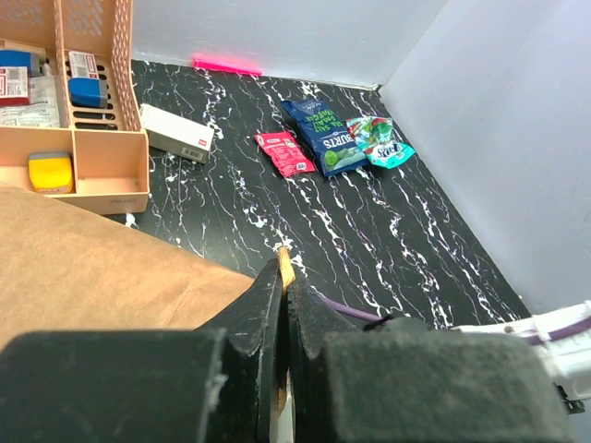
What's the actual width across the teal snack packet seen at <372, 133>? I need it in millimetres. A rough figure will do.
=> 83 millimeters.
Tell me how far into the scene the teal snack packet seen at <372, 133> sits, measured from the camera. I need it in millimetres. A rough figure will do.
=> 804 millimeters.
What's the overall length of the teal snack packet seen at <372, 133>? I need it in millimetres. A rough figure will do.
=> 135 millimeters.
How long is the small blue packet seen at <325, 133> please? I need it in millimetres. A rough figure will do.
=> 175 millimeters.
